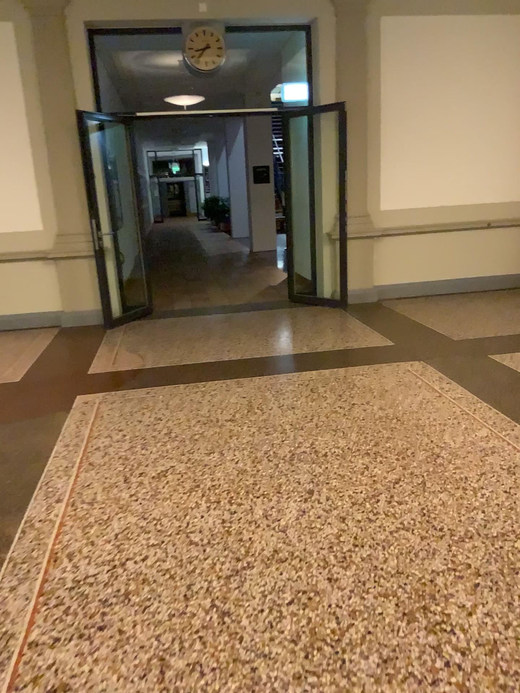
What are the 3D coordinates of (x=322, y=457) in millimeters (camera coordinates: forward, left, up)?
(3119, -343, -642)

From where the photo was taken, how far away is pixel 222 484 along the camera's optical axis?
2.89m

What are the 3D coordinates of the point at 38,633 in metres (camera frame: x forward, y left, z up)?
(1.98, 0.76, -1.01)

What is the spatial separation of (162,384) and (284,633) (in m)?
2.70

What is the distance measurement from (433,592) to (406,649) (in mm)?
301

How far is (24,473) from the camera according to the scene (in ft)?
10.2

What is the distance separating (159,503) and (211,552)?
0.48 m

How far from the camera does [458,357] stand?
4602 millimetres

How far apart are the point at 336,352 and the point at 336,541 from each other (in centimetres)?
268

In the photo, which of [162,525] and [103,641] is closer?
[103,641]

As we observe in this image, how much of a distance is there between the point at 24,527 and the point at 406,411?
90.0 inches

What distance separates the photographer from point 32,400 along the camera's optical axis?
418 centimetres

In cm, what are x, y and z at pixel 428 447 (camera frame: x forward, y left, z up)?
(316, -93, -59)

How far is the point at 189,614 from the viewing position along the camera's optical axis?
6.63ft

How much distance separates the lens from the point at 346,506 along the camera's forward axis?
2.63 meters

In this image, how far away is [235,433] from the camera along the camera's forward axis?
138 inches

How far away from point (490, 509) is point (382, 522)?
50 centimetres

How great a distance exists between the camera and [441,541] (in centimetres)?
235

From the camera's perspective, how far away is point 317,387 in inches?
165
